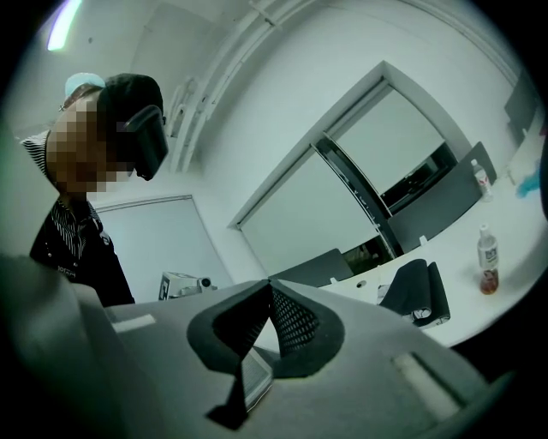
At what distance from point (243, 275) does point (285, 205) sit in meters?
0.842

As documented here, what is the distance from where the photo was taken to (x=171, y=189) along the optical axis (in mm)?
1227

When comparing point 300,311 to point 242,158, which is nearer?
point 300,311

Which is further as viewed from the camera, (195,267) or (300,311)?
(195,267)

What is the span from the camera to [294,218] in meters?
1.086

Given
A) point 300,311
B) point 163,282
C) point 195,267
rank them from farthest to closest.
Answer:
point 195,267 → point 163,282 → point 300,311

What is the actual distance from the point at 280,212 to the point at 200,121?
1.263m

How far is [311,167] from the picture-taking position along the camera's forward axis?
93.5 centimetres

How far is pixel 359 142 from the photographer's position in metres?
0.731

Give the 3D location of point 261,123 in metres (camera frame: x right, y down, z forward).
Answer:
(-0.109, -0.808, 0.965)

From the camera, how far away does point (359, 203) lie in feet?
2.586

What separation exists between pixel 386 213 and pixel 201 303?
3.386ft

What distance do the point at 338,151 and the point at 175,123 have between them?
66.81 inches

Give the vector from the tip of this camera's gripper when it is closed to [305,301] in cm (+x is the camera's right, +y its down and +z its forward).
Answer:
(2.5, -0.4, -3.8)

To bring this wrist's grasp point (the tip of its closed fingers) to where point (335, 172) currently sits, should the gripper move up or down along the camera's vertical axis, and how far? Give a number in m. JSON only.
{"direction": "up", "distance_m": 0.376}

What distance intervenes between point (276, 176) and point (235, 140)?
0.595 m

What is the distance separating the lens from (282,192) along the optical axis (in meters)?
1.109

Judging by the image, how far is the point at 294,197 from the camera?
3.467 feet

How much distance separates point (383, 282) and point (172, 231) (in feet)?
5.378

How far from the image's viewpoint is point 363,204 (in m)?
0.778

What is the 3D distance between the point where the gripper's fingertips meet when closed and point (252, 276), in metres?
1.364

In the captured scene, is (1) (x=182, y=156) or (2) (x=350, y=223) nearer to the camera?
(2) (x=350, y=223)

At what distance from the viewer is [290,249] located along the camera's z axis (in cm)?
115.2

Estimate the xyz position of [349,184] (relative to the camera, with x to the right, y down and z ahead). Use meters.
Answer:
(0.522, -0.232, 0.810)

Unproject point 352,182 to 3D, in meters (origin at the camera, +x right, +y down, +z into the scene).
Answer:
(0.539, -0.250, 0.802)

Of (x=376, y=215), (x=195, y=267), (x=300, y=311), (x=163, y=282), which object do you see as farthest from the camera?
(x=195, y=267)

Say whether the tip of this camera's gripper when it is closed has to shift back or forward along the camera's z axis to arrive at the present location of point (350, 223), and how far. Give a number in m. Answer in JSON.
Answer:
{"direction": "forward", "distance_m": 0.730}
